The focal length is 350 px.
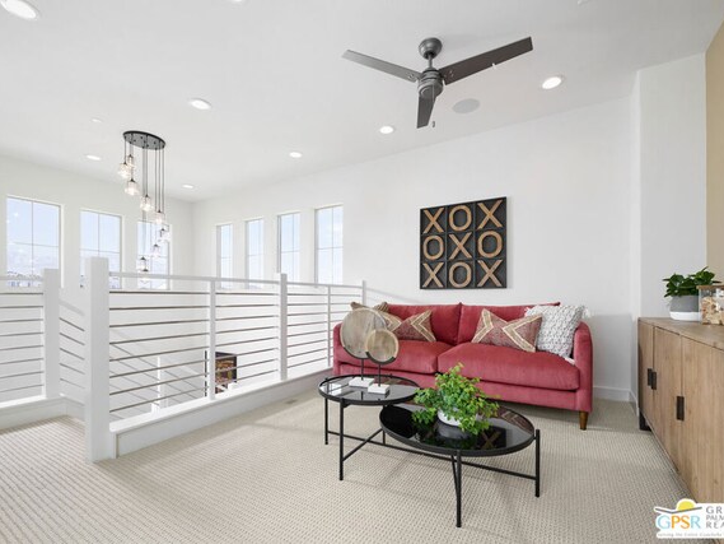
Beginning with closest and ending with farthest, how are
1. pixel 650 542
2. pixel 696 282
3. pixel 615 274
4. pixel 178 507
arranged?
1. pixel 650 542
2. pixel 178 507
3. pixel 696 282
4. pixel 615 274

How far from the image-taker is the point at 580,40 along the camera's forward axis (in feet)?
8.08

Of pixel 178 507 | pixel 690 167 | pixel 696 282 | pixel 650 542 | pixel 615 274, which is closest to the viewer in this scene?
pixel 650 542

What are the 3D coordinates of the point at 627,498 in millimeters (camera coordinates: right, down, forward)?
(1284, 1093, 1703)

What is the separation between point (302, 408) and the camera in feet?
10.2

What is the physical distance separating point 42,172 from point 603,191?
22.9ft

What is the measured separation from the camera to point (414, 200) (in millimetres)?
4394

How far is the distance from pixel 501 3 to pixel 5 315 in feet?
20.3

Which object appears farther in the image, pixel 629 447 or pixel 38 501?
pixel 629 447

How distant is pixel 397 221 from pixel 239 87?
7.54 ft

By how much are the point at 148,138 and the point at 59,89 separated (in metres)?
0.99

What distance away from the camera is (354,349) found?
234cm

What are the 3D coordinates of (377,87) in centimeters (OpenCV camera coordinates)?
(13, -159, 305)

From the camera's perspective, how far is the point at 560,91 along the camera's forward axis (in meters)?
3.12

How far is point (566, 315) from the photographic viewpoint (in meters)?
2.86

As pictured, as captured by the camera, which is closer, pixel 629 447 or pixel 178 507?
pixel 178 507

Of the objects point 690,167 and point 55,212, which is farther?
point 55,212

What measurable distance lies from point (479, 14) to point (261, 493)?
3.04m

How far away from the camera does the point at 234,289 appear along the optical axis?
6384 millimetres

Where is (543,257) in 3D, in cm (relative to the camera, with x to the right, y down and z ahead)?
(185, -14, 359)

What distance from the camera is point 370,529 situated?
1.51 metres

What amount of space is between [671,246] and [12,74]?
5363 millimetres

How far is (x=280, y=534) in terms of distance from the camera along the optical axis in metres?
1.49
